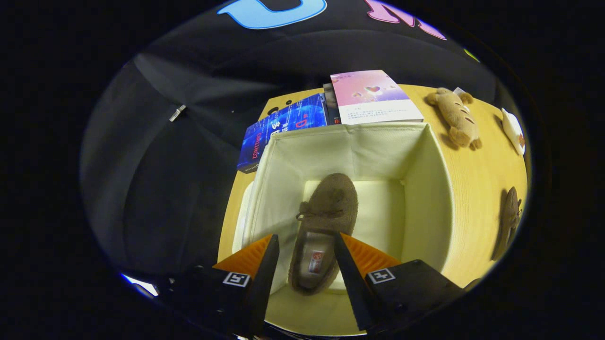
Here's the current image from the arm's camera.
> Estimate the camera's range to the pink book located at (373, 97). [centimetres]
26.3 cm
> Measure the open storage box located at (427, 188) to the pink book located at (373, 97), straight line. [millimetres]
239 mm
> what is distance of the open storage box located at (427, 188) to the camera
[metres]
0.145 m
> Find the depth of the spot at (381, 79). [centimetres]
28.6 cm
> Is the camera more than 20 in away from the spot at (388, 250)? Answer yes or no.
no
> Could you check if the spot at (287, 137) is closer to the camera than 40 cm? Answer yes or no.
yes
